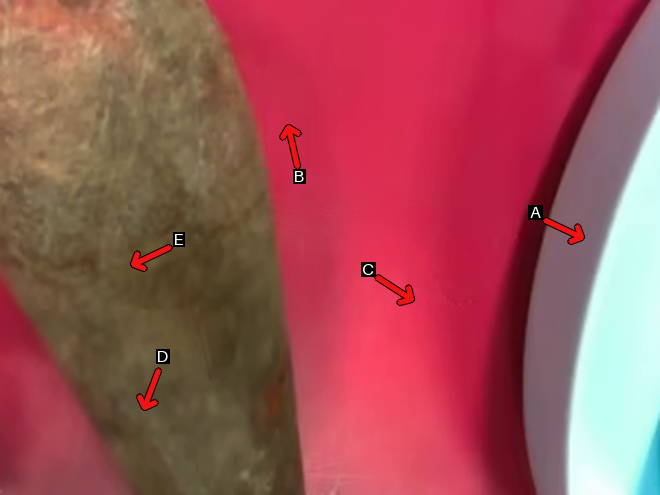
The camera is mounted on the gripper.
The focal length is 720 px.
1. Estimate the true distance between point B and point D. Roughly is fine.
0.05 meters
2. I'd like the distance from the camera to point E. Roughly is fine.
0.08 meters
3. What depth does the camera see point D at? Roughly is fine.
0.09 meters
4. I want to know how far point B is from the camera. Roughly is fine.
0.11 meters
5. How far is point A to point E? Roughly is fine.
0.07 meters
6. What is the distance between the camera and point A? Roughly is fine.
0.11 meters
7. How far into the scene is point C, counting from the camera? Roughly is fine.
0.13 meters
